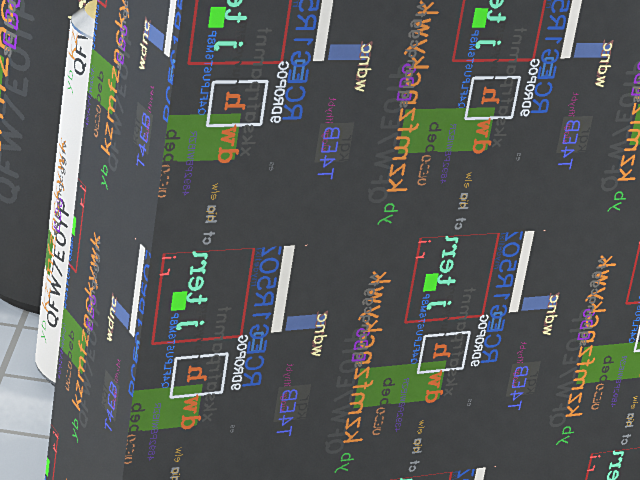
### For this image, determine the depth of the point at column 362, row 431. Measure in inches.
Approx. 22.6 inches.

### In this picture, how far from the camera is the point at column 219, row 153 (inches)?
Approx. 20.2 inches.

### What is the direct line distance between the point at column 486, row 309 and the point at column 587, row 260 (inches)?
Approx. 1.4 inches.

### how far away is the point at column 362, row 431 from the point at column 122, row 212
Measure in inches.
Approx. 4.0 inches.

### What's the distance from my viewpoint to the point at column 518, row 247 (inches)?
Approx. 22.6 inches.

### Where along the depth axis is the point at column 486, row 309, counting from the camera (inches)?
Approx. 22.7 inches.

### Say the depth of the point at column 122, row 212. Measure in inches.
Approx. 20.9 inches.

